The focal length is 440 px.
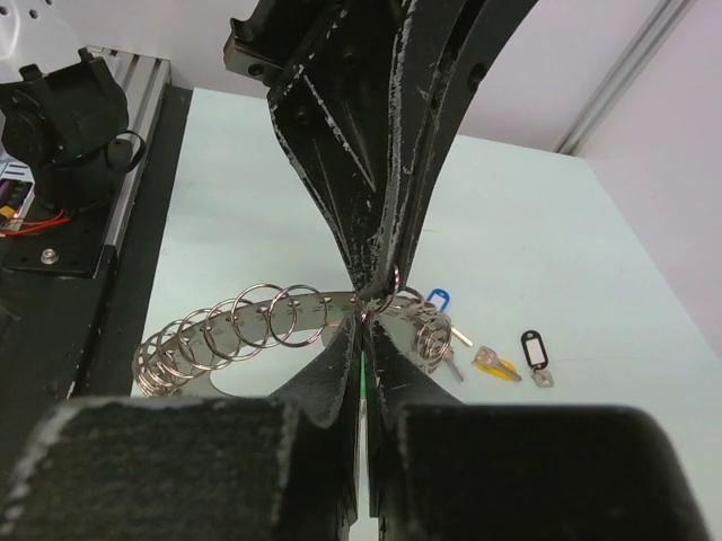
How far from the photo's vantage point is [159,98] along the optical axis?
0.60m

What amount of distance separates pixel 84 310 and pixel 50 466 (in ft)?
1.37

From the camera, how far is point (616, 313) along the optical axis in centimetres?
58.1

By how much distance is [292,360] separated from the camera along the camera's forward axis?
41.1 cm

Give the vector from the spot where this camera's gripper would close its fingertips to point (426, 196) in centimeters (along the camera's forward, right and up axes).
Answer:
(0.2, 2.2, 4.3)

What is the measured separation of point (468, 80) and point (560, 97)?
2.463ft

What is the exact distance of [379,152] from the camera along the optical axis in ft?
0.47

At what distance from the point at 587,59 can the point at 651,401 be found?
557 millimetres

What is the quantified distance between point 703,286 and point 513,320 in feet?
1.01

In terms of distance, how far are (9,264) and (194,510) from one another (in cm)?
46.8

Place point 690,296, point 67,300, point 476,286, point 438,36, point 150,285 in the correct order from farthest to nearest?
1. point 690,296
2. point 476,286
3. point 150,285
4. point 67,300
5. point 438,36

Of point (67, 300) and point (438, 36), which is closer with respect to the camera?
point (438, 36)

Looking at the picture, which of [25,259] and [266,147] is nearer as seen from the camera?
[25,259]

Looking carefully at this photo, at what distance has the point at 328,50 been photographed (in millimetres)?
143

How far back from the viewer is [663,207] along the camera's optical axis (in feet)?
2.21

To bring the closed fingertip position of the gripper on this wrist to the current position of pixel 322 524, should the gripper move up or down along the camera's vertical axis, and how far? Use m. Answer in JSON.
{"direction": "down", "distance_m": 0.017}

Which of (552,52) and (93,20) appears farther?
(552,52)

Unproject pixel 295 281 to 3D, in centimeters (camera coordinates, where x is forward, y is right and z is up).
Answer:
(46.8, -7.5, -0.9)

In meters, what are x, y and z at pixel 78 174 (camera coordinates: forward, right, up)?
(0.402, -0.265, 0.091)

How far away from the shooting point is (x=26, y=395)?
12.94 inches

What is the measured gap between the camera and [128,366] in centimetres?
37.0

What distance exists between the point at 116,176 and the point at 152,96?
0.622 feet

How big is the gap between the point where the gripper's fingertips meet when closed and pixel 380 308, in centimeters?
1.1

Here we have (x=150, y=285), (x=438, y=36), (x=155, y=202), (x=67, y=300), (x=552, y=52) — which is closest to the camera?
(x=438, y=36)

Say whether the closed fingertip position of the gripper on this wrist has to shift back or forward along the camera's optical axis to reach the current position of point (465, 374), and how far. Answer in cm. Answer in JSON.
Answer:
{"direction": "forward", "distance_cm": 30.5}

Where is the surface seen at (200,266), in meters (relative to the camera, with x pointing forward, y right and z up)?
(0.447, -0.168, 0.007)

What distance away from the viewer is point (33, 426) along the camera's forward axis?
1.045ft
